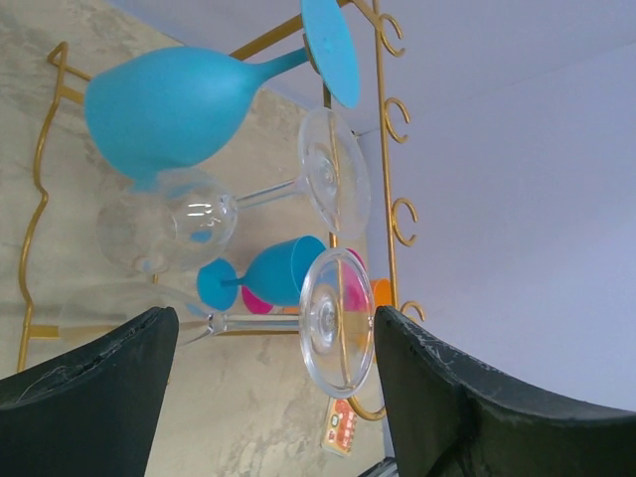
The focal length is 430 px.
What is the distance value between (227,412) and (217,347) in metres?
0.09

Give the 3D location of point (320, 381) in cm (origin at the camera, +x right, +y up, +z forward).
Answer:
(0.1, -6.0, 18.0)

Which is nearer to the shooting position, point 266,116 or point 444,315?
point 266,116

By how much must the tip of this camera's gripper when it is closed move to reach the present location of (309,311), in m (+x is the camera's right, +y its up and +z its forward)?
(0.012, -0.005, 0.036)

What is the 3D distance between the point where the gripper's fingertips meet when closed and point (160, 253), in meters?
0.14

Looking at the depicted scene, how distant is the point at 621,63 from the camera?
29.63 inches

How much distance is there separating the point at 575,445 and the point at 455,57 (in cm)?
78.6

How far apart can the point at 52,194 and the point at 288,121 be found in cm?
45.9

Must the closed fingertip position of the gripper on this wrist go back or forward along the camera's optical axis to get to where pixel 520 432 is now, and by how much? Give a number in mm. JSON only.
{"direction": "back", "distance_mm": 93}

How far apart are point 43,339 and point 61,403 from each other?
1.305 ft

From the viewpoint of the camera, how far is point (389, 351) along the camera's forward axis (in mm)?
126

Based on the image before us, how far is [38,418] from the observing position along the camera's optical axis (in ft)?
0.22

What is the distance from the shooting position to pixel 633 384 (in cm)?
69.8

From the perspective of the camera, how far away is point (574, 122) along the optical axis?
78.4 cm

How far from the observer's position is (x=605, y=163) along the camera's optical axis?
2.467ft

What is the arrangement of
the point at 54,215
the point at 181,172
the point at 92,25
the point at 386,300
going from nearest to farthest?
the point at 181,172, the point at 54,215, the point at 92,25, the point at 386,300

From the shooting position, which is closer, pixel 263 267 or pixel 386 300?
pixel 263 267

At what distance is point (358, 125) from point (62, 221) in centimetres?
70.0

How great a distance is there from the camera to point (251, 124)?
0.70 metres

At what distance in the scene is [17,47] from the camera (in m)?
0.42

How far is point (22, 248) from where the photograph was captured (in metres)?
0.39

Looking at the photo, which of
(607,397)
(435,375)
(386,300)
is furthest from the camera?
(607,397)

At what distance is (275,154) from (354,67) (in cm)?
48.4

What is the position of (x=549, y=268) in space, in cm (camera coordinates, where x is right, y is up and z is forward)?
(41.3, -5.5, 78.4)

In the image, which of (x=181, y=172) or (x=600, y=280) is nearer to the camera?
(x=181, y=172)

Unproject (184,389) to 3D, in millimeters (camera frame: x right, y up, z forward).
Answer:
(-166, -187, 518)

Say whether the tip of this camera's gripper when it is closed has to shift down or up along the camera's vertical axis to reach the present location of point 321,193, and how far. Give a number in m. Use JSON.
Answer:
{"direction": "up", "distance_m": 0.048}
